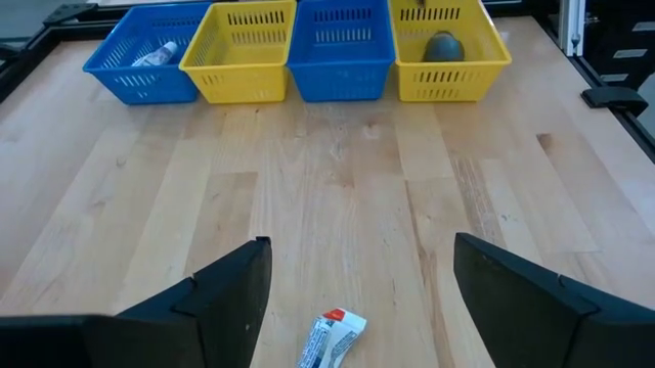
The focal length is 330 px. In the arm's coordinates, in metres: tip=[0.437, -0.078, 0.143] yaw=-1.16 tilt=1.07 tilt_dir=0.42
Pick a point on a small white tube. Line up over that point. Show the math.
Small white tube: pixel (338, 328)
Going straight down, the gripper lands at: (352, 359)
Gap right in the picture ≈ -0.010 m
Gap up in the picture ≈ 0.015 m
Picture right, in the arm's axes = (cos(yaw), sin(yaw)) = (cos(-1.16), sin(-1.16)) = (0.399, -0.917)
Picture up, in the arm's axes = (-sin(yaw), cos(yaw)) = (0.917, 0.399)
Move = gap right × picture right + gap up × picture up = -0.010 × (0.399, -0.917) + 0.015 × (0.917, 0.399) = (0.010, 0.015) m
Target = tip + move = (0.437, -0.078) + (0.010, 0.015) = (0.447, -0.063) m
Distance to move = √(0.010² + 0.015²) = 0.018 m
Already lined up (within 0.02 m)? 0.018 < 0.02, so yes
